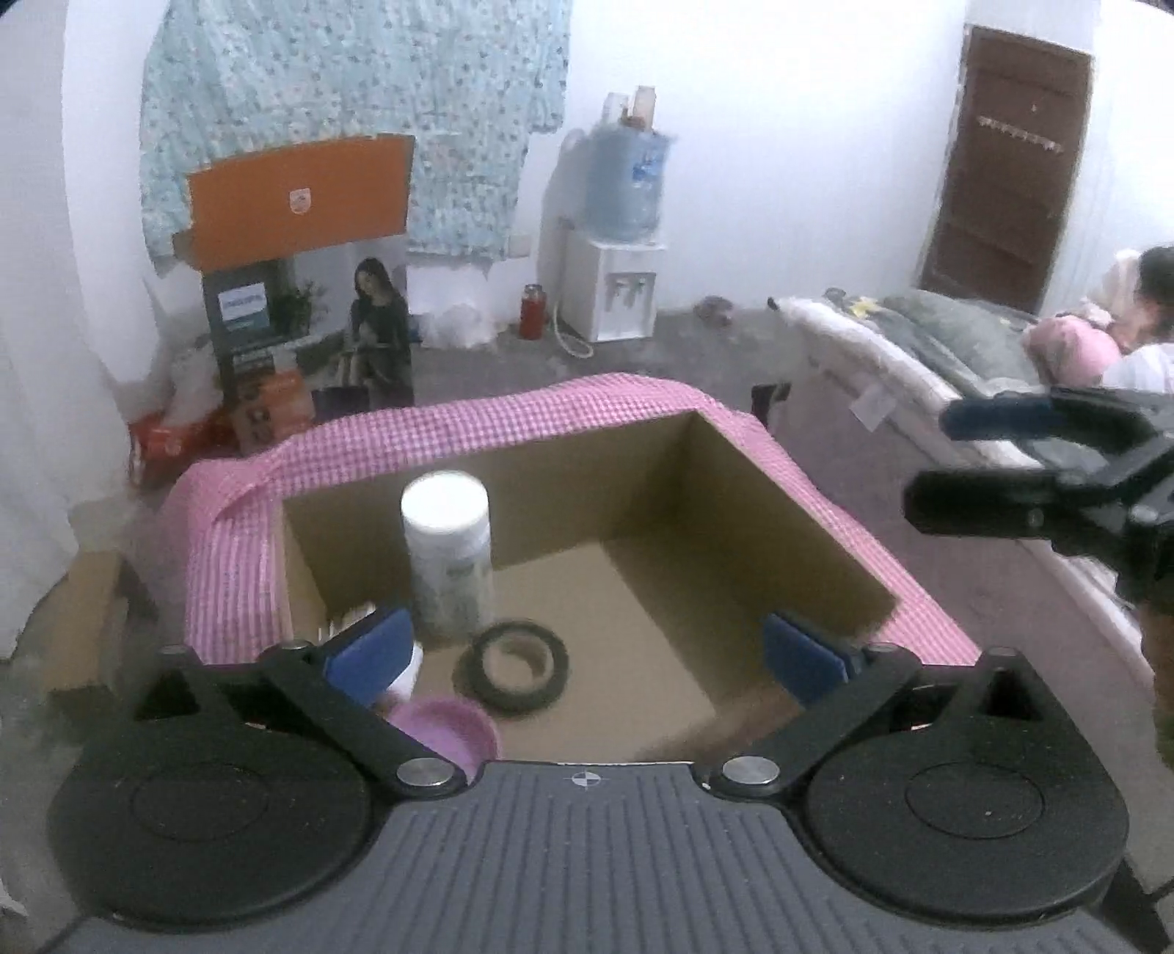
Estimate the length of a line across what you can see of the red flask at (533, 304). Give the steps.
True size ~ 17.7 cm
Opposite edges: (531, 340), (535, 284)
Size in the image = sqrt((535 - 531)**2 + (340 - 284)**2) = 56 px
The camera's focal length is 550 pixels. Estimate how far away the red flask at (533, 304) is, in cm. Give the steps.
Depth = focal length * true size / size in the image = 550 * 17.7 / 56 = 173.8 cm
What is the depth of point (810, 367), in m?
0.780
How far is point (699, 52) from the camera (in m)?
1.391
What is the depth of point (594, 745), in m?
0.293
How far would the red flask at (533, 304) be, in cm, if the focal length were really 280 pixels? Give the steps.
Depth = focal length * true size / size in the image = 280 * 17.7 / 56 = 88.5 cm
